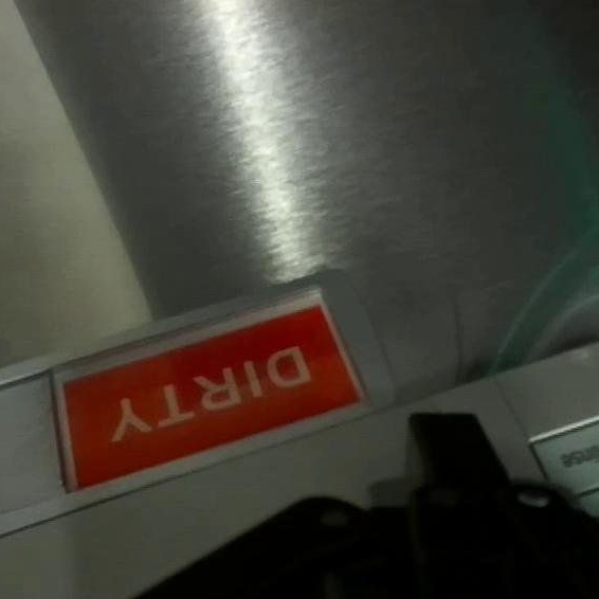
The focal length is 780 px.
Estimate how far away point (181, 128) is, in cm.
28.1
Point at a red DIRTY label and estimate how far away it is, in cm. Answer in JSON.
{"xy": [254, 379], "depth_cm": 20.6}
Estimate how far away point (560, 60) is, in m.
0.280
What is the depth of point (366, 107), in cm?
27.6
